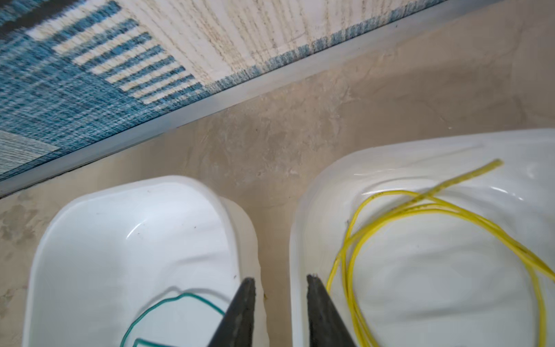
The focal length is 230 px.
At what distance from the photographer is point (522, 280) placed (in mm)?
137

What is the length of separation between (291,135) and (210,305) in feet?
0.482

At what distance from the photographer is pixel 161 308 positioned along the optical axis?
21.1cm

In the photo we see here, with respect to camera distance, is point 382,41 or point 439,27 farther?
point 382,41

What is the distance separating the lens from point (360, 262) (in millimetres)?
168

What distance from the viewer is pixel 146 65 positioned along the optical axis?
207 mm

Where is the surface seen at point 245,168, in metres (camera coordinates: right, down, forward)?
(-0.028, -0.004, 0.204)

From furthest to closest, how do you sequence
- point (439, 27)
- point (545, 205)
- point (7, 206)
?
point (7, 206)
point (439, 27)
point (545, 205)

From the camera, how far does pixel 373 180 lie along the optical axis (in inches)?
6.49

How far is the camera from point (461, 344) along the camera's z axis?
14.4 centimetres

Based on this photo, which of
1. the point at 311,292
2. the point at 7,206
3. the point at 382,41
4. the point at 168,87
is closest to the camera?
the point at 311,292

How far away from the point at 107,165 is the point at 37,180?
0.132 meters

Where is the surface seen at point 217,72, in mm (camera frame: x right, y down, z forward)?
(-60, -96, 230)

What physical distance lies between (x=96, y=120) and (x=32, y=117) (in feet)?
0.169

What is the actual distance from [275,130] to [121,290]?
7.94 inches

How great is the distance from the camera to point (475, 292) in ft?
0.472

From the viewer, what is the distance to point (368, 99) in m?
0.183

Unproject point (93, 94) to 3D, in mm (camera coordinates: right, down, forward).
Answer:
(-179, -73, 225)

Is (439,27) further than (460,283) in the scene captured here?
Yes

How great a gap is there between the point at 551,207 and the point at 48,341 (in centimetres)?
36.1

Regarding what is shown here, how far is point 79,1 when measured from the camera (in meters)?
0.149

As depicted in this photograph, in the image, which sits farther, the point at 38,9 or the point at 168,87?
the point at 168,87

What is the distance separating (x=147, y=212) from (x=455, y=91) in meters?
0.273
